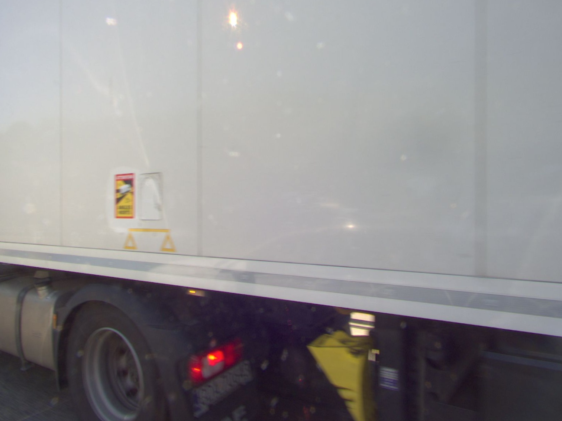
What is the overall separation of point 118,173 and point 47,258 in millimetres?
792

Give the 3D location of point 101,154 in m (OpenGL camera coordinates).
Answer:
(-1.07, 0.32, -2.14)

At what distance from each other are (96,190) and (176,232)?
69 cm

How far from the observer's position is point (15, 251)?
2.62 meters

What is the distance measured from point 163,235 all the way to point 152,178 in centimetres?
31

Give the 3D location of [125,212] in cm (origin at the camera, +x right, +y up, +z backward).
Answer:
(-89, -1, -206)

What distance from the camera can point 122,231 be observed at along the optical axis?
80.5 inches

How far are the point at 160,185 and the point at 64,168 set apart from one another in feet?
2.94

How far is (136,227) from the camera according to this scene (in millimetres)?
1989

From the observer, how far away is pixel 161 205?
1911mm

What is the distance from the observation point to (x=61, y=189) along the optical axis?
233 cm

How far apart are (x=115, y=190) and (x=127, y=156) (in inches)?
8.1

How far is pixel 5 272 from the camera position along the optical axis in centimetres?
334

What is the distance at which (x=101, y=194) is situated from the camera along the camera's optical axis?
7.07 ft

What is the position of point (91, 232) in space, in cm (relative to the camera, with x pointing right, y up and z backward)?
(-115, -13, -217)

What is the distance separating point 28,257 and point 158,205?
124 centimetres

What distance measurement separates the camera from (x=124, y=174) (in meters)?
2.05

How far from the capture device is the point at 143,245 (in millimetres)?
1962
